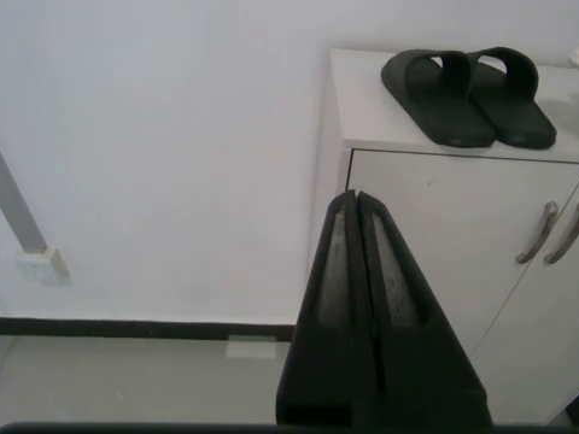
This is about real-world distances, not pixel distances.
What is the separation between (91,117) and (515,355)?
1.693 ft

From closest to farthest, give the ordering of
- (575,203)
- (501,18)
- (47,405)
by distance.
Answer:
1. (575,203)
2. (501,18)
3. (47,405)

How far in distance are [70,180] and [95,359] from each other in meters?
0.32

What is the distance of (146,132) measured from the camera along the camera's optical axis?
0.44 m

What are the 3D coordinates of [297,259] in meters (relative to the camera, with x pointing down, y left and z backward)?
(0.061, -0.012, -0.556)

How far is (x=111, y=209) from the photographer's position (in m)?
0.51

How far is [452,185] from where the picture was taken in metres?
0.25

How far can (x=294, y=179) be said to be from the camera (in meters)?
0.47

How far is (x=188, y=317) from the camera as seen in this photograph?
2.104 feet

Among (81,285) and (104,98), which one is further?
(81,285)

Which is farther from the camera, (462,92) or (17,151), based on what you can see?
(17,151)

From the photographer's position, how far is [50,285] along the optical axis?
23.48 inches

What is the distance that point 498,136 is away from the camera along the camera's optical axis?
9.40 inches

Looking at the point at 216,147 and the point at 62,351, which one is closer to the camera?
the point at 216,147

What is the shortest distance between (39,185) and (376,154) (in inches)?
16.92

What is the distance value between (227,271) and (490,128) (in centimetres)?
42.4

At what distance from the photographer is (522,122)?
24.3 cm

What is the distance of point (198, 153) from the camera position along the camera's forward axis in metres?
0.46

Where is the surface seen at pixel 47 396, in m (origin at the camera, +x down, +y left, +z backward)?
(0.266, 0.357, -0.604)

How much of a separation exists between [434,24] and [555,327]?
1.047 ft

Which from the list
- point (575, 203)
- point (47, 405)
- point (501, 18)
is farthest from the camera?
point (47, 405)

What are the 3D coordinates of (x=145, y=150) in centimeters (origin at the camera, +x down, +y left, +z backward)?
(-7.5, 16.1, -45.5)

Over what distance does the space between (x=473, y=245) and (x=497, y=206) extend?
38 mm
